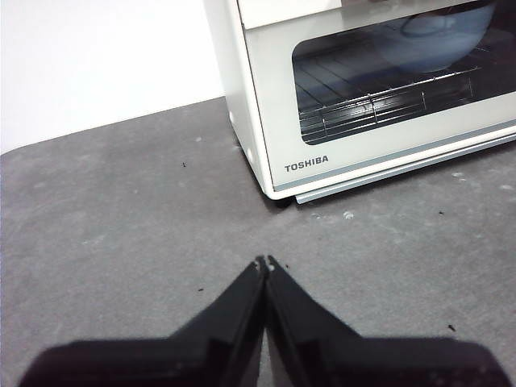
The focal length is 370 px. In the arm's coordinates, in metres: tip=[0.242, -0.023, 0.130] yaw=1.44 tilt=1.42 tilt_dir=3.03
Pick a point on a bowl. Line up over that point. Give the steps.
Bowl: at (439, 36)
Going straight down, the gripper lands: below the image
Error right in the image ≈ 0.153 m
Error up in the image ≈ 0.238 m
Image right, in the arm's axes = (cos(yaw), sin(yaw)) = (cos(1.44), sin(1.44)) = (0.130, 0.991)
Image up, in the arm's axes = (-sin(yaw), cos(yaw)) = (-0.991, 0.130)
Move = error right * image right + error up * image up = 0.153 * (0.130, 0.991) + 0.238 * (-0.991, 0.130) = (-0.216, 0.183) m
Target = tip + move = (0.242, -0.023) + (-0.216, 0.183) = (0.026, 0.160) m
Distance to move = sqrt((-0.216)^2 + 0.183^2) = 0.283 m
Lined up already (within 0.02 m)? 0.283 >= 0.02, so no
